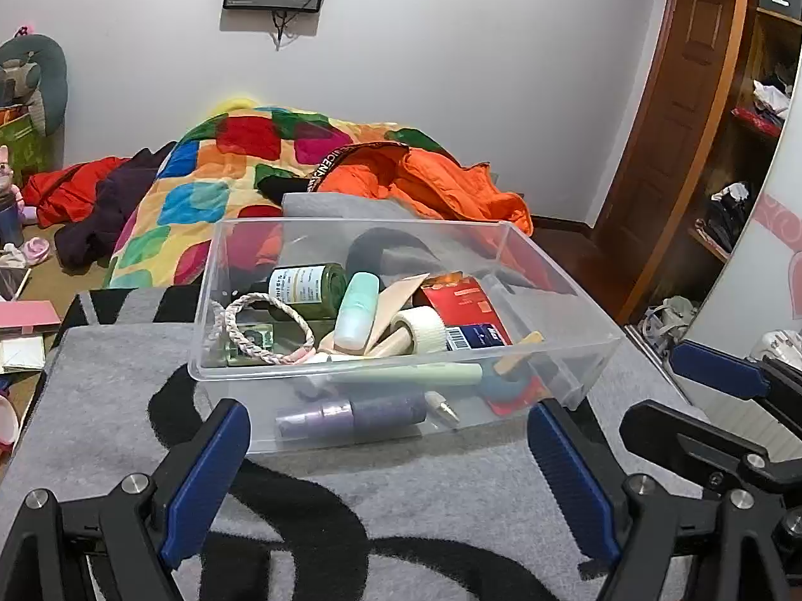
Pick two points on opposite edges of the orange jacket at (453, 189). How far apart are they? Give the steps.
Physical span: about 34.0 cm
Endpoints: (335, 163), (526, 206)
Span in the image = sqrt((526 - 335)^2 + (206 - 163)^2) = 196 px
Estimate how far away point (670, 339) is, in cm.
124.5
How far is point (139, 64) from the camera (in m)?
1.182
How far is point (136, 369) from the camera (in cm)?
22.3
